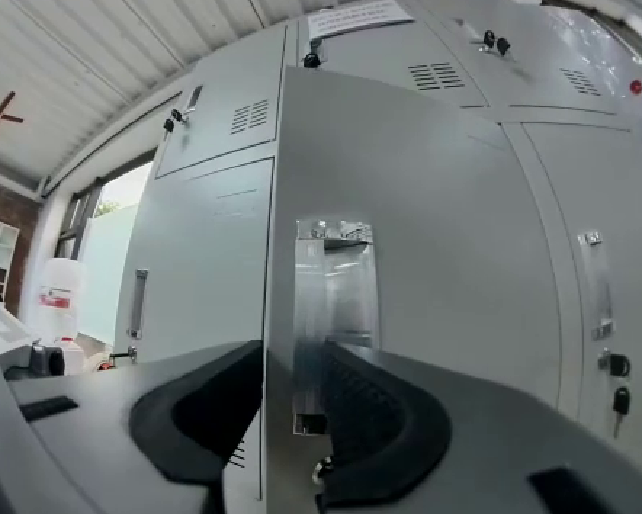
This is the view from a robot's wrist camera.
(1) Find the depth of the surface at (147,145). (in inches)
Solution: 61 inches
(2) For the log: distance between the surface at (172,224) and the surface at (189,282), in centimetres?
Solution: 11 centimetres
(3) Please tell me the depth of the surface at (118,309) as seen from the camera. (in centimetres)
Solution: 28 centimetres
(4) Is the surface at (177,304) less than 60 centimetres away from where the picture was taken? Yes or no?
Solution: yes
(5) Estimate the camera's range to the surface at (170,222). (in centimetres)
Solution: 28 centimetres
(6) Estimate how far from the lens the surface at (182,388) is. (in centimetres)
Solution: 6 centimetres
